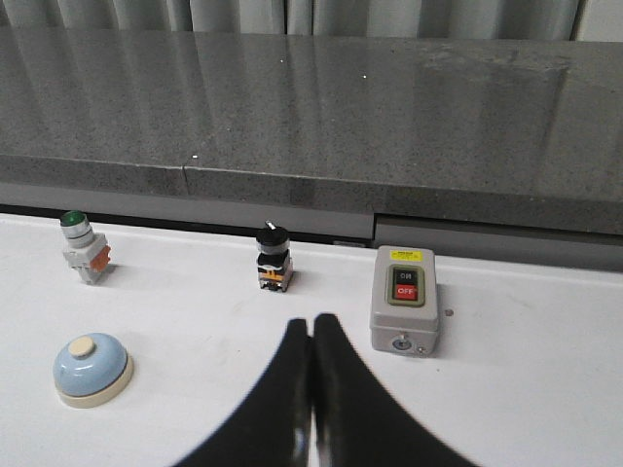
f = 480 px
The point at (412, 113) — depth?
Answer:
0.628 m.
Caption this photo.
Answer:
Small parts on a white table
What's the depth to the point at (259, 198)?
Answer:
0.530 m.
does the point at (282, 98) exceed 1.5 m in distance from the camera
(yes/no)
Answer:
No.
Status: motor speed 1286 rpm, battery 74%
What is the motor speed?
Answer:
1286 rpm
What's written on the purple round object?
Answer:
The round object is light blue, not purple, and no writing is visible on it.
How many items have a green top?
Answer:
One item has a green top.
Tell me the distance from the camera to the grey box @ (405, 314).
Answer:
0.404 m.
